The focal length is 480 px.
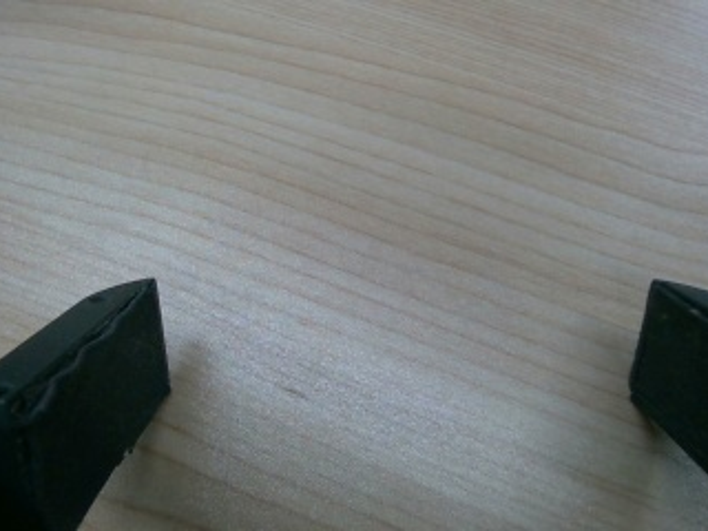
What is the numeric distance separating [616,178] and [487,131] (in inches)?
1.31

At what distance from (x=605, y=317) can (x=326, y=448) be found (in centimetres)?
6.4

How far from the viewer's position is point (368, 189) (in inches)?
4.58

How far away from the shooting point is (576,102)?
12.9 cm

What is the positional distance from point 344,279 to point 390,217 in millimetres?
19

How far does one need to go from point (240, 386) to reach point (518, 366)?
0.184ft

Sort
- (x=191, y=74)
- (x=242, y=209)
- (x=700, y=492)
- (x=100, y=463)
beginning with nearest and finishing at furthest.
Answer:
(x=100, y=463) → (x=700, y=492) → (x=242, y=209) → (x=191, y=74)

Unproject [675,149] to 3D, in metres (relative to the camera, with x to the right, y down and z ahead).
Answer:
(0.082, -0.030, 0.122)

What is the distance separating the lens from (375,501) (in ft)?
0.283

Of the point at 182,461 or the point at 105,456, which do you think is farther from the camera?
the point at 182,461

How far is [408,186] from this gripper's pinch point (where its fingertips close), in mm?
26

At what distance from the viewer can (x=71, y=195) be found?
116 millimetres

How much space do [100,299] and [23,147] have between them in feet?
0.249

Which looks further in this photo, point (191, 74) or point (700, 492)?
point (191, 74)

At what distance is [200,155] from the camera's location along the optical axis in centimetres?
12.1

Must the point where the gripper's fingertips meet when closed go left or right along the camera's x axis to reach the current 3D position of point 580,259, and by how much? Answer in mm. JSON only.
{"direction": "right", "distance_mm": 42}

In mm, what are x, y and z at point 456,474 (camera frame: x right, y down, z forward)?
(19, 38, 88)

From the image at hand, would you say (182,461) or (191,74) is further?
(191,74)

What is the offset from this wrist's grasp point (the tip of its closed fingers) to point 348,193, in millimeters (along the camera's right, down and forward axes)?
(-10, -24, 4)

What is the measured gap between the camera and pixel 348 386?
9.6 centimetres

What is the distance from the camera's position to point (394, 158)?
0.396ft

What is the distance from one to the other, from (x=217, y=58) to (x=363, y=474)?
11.7 centimetres

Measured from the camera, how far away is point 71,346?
61 millimetres

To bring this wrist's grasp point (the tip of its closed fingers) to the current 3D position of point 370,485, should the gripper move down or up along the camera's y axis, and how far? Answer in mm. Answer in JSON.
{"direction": "down", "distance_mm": 34}

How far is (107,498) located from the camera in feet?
0.283

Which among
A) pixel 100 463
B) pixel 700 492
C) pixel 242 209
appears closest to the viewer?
pixel 100 463

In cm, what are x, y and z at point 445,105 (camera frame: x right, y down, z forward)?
(2.5, -4.3, 12.9)
